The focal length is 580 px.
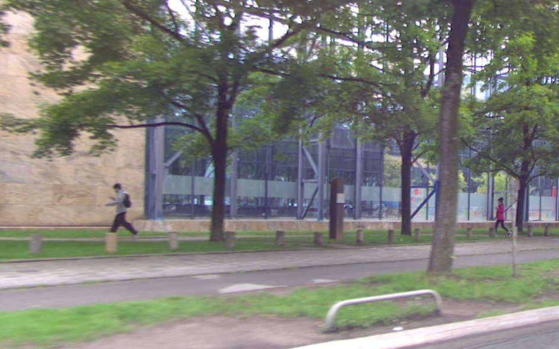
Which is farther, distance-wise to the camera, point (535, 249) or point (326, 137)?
point (326, 137)

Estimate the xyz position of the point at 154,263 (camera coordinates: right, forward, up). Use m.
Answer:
(-2.41, 12.04, -1.71)

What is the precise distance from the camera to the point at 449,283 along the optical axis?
30.7 ft

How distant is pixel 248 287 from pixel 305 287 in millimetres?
1071

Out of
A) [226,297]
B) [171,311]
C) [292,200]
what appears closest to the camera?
[171,311]

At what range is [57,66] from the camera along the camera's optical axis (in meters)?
15.9

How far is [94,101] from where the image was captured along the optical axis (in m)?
14.5

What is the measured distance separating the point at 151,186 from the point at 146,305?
18.5 meters

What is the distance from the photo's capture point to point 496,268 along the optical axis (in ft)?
39.6

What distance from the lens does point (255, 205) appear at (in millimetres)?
31029

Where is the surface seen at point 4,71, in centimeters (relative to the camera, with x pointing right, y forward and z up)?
(-983, 2369, 357)

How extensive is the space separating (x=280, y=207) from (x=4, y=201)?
13970mm

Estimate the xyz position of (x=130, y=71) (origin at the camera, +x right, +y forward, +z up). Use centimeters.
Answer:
(-309, 1335, 208)

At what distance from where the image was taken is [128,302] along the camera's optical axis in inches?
310

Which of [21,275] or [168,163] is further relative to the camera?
[168,163]

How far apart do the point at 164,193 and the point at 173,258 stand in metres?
16.1

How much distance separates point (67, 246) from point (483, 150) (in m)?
17.0

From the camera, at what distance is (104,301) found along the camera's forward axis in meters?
7.76

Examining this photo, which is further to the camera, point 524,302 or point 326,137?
point 326,137

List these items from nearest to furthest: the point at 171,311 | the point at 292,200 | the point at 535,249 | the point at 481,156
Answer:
1. the point at 171,311
2. the point at 535,249
3. the point at 481,156
4. the point at 292,200

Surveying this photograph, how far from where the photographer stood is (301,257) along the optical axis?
13.7m

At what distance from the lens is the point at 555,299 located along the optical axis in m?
8.42

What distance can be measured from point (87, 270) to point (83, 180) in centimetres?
1454
